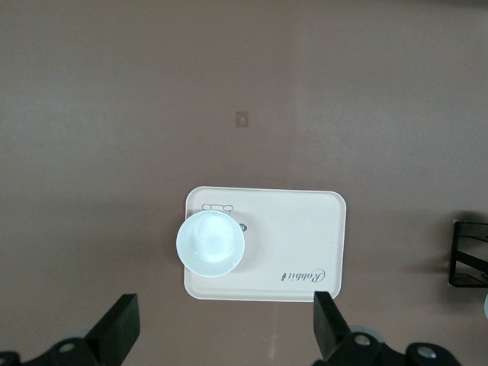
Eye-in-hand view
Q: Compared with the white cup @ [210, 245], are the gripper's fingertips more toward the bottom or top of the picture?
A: Bottom
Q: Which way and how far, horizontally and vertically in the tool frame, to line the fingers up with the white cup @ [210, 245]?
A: Left by 5.7 centimeters, down by 8.4 centimeters
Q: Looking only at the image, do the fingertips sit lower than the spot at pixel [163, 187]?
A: Yes
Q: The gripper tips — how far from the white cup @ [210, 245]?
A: Around 39.8 centimeters
